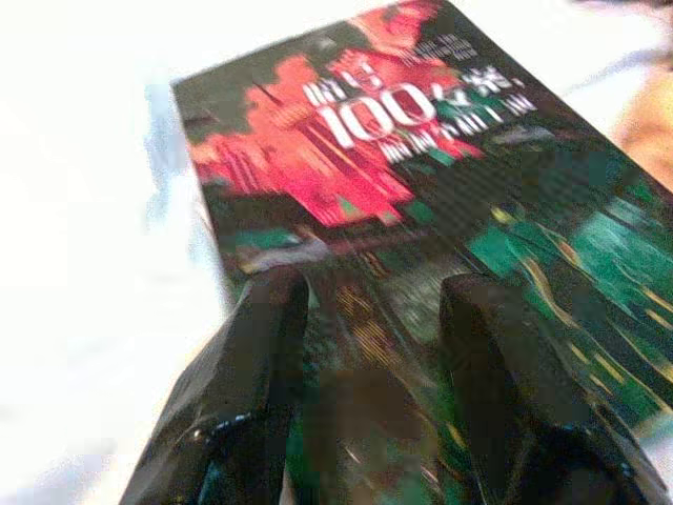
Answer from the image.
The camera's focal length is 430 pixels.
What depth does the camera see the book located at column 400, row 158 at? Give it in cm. I'd say 15.1 cm.
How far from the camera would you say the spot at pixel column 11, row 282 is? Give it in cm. Depth: 13.6 cm.
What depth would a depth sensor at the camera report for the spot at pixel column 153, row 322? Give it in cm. Roughly 12.8 cm from the viewpoint.
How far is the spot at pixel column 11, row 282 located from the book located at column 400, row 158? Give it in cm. 13.5 cm or so.
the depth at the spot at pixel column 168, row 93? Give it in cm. Somewhere near 20.4 cm.
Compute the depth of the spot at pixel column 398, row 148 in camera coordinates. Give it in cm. Maybe 15.3 cm.
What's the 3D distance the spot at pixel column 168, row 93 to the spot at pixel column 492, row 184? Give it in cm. Best guess: 15.7 cm.
